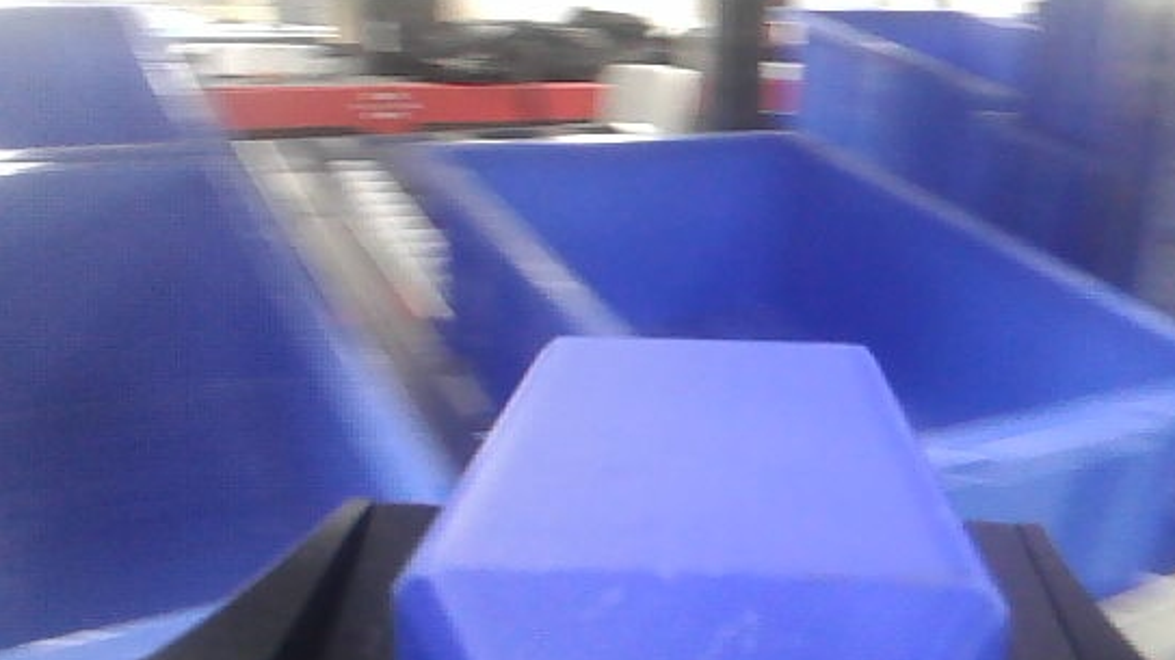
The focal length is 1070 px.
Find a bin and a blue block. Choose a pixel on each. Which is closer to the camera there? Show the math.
Bin: pixel (1046, 386), depth ≈ 71.4 cm
Blue block: pixel (700, 613), depth ≈ 7.3 cm
Compare the depths: 7.3 < 71.4
Closer: blue block
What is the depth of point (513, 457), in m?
0.09
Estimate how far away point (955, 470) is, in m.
0.49
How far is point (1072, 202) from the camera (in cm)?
87.2
